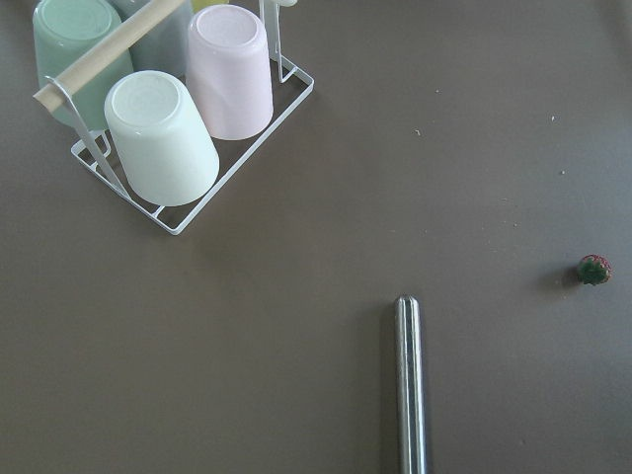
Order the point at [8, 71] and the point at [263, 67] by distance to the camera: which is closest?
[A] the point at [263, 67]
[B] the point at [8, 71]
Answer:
A
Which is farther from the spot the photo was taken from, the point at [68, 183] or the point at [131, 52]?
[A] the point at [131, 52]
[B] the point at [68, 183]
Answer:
B
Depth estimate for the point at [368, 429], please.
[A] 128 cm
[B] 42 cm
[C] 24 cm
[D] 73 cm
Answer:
B
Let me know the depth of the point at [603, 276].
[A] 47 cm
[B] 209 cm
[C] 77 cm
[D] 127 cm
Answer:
A
